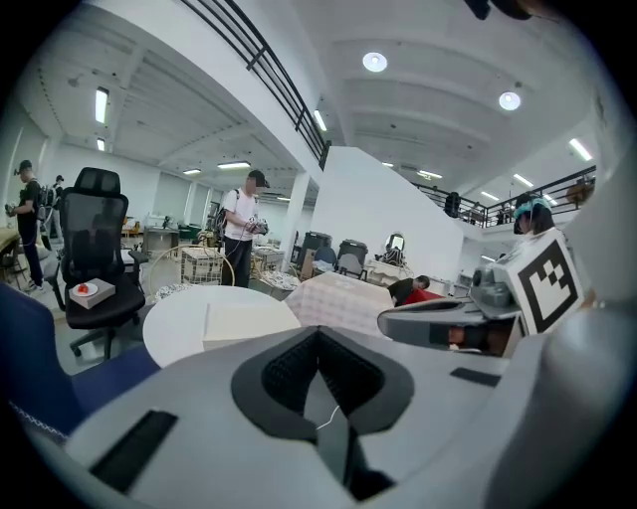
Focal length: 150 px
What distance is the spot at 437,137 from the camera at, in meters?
~3.850 m.
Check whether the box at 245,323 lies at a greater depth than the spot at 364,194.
No.
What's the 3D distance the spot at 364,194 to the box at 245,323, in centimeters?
~395.8 cm.
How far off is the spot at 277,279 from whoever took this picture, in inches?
~56.5 in.
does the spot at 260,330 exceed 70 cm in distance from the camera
No.
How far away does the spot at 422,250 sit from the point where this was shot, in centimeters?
~330.6 cm.
